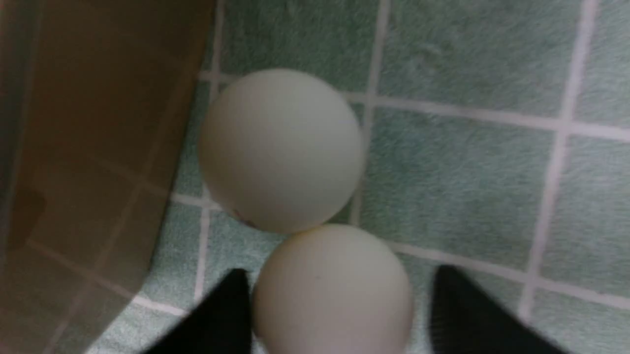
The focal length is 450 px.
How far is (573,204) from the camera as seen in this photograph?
0.377 ft

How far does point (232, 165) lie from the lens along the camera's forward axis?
10.0cm

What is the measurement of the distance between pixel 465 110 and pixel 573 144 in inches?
1.08

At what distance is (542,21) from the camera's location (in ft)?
0.365

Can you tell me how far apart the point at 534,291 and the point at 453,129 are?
4.9cm

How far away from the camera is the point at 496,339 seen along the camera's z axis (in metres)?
0.080

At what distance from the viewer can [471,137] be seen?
12.0 centimetres

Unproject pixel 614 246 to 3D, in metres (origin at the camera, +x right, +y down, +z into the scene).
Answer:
(0.073, 0.016, 0.113)

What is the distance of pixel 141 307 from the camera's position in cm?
16.1

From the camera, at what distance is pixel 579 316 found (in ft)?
0.388

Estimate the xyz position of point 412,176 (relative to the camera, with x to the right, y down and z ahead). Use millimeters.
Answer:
(25, -2, 126)

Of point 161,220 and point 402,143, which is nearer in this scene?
point 402,143

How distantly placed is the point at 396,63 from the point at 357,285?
6.2cm

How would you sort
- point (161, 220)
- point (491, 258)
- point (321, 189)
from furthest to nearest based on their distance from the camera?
point (161, 220), point (491, 258), point (321, 189)

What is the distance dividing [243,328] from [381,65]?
0.078 m

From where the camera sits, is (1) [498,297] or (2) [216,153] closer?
(2) [216,153]

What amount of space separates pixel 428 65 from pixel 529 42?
2.5cm

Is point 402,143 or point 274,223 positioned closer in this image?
point 274,223

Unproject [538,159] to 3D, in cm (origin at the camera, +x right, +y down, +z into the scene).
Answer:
(5.5, -0.7, 11.6)

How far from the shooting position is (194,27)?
128 millimetres

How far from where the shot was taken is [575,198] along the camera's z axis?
4.51 inches

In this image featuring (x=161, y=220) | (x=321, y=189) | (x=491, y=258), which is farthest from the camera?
(x=161, y=220)
